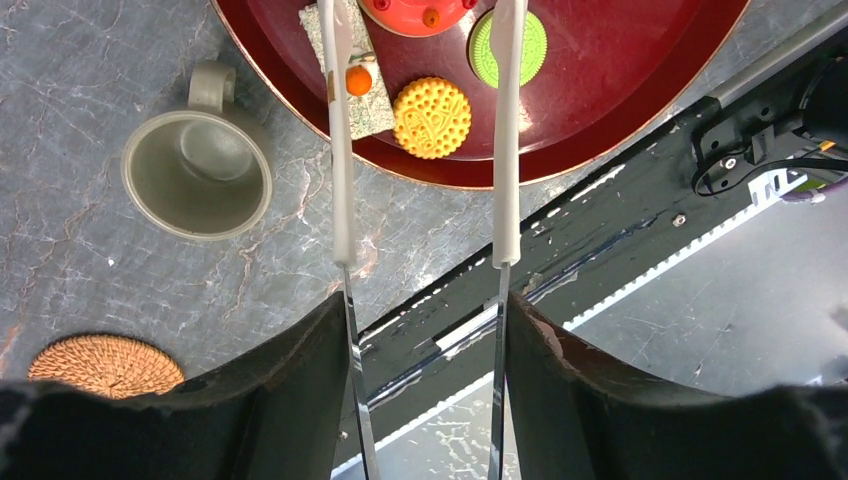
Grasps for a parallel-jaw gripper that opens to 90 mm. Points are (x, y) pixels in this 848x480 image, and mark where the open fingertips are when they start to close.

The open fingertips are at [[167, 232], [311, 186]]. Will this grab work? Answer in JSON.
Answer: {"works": true}

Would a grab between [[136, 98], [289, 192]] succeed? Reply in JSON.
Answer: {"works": true}

